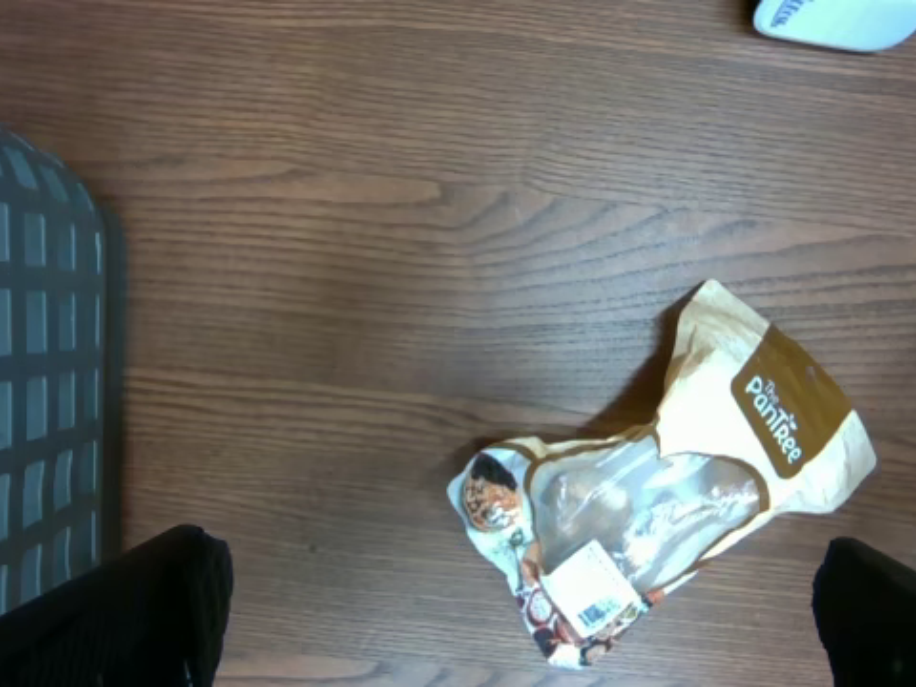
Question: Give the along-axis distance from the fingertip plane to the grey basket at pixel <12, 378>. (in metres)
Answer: 0.138

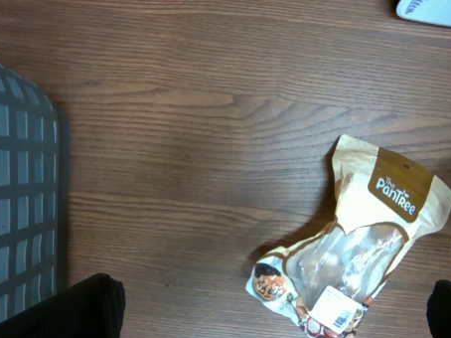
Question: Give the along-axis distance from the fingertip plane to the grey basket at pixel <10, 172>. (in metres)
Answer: 0.145

